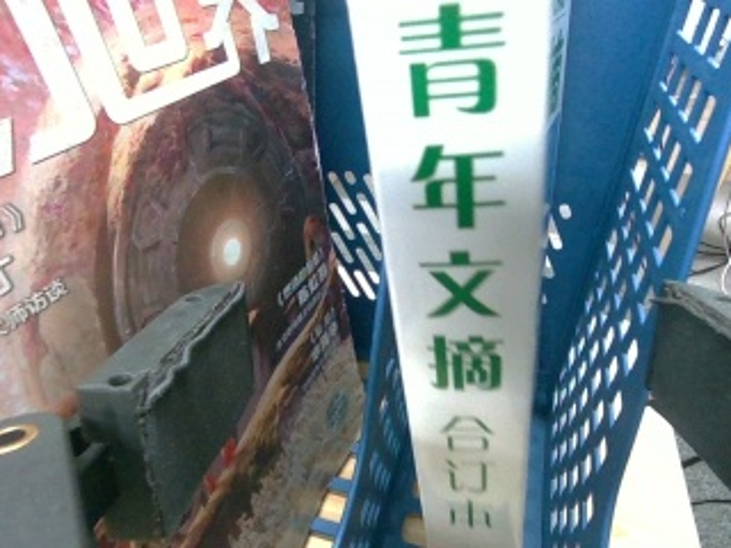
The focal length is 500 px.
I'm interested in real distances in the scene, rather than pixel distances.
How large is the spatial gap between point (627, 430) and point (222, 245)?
140 millimetres

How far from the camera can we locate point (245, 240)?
171 mm

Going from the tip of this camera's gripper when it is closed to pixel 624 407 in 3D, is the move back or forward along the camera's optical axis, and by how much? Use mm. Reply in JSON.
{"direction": "forward", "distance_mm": 44}

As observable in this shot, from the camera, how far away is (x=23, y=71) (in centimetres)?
10.1

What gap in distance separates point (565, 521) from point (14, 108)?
0.229 meters

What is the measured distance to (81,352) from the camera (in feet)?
0.388

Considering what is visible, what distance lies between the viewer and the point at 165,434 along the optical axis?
2.75 inches

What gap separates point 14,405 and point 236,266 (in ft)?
0.244

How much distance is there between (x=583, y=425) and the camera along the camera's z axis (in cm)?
20.6

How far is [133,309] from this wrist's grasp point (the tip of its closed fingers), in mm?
79

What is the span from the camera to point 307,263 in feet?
0.698

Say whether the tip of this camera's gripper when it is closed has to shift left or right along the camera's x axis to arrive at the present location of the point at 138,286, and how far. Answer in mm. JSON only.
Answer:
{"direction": "left", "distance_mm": 76}

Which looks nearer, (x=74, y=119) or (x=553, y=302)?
(x=74, y=119)

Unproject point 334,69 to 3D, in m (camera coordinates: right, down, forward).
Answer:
(-0.014, -0.096, 0.235)

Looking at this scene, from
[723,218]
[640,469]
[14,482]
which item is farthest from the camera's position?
[723,218]

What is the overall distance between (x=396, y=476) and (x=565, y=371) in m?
0.110

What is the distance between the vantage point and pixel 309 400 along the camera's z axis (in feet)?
0.760

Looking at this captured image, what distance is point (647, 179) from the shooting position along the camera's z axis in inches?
7.00

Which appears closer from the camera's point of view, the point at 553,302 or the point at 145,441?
the point at 145,441

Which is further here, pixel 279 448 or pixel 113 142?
pixel 279 448

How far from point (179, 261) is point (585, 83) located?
18.1 cm

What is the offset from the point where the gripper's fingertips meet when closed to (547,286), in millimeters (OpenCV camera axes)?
(84, 1, 161)

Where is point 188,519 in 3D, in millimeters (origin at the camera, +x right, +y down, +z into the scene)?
(-56, 78, 161)

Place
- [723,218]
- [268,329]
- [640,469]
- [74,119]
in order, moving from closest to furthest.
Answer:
1. [74,119]
2. [268,329]
3. [640,469]
4. [723,218]

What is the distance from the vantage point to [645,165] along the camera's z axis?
0.615ft

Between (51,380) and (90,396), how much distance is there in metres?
0.059

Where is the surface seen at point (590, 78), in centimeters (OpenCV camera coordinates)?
(9.8, -8.5, 20.7)
